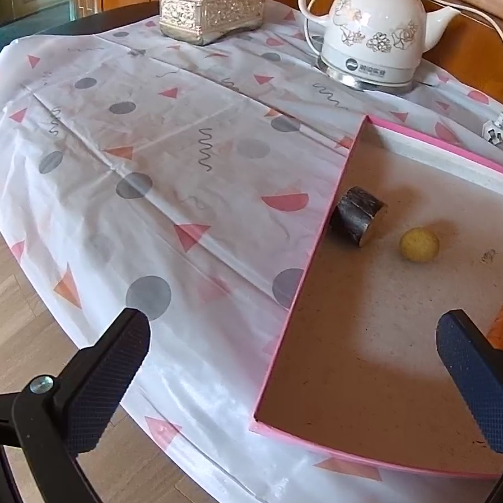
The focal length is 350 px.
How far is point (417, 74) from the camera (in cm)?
52.3
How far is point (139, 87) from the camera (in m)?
0.38
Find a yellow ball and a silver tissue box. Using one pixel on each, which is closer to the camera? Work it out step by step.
Yellow ball: pixel (418, 243), depth ~ 23.5 cm
Silver tissue box: pixel (203, 8), depth ~ 46.9 cm
Comparison: 23.5 < 46.9
Answer: yellow ball
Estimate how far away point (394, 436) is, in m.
0.15
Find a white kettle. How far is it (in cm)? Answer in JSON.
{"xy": [380, 30], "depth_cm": 40.1}
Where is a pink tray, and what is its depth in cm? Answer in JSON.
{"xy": [358, 384], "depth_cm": 17.4}
